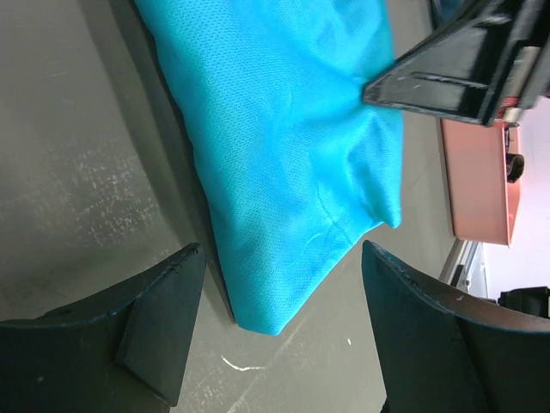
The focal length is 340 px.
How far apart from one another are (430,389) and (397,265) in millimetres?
41

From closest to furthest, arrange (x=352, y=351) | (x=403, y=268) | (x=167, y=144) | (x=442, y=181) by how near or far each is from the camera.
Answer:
(x=403, y=268)
(x=167, y=144)
(x=352, y=351)
(x=442, y=181)

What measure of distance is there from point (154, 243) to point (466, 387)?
0.442ft

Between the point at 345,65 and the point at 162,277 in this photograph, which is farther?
the point at 345,65

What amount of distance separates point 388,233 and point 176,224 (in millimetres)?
270

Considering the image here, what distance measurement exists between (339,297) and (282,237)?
0.133 m

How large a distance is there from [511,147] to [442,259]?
12.53 inches

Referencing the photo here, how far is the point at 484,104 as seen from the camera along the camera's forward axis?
0.222m

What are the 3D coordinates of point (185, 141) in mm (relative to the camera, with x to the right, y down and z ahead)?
(-48, -33, 171)

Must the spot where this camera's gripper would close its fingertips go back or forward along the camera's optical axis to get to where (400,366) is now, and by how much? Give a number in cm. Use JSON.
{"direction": "back", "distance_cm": 4.9}

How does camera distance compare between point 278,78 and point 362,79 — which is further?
point 362,79

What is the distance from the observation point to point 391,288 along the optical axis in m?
0.107

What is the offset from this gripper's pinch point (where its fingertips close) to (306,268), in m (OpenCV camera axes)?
(0.016, 0.018, 0.057)

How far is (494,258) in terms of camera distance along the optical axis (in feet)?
2.627

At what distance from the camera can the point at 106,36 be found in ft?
0.463

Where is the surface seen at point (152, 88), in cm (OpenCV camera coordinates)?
(-6.0, -5.6, 15.7)

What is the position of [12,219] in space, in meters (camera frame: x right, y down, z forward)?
(-0.094, 0.004, 0.117)

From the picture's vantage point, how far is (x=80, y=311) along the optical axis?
7.5 cm

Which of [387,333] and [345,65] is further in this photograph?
[345,65]

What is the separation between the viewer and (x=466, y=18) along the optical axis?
0.216 meters

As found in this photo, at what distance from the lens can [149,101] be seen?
0.512 ft

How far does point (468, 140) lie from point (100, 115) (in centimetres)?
53.1

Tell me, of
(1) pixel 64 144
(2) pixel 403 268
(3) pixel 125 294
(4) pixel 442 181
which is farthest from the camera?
(4) pixel 442 181

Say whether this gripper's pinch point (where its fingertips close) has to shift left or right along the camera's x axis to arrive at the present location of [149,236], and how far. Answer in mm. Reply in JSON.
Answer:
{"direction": "left", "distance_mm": 61}

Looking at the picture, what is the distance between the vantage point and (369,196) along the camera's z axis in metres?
0.254

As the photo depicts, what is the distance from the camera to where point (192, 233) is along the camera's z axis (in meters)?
0.175

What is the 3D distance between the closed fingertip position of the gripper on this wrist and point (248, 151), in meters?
0.051
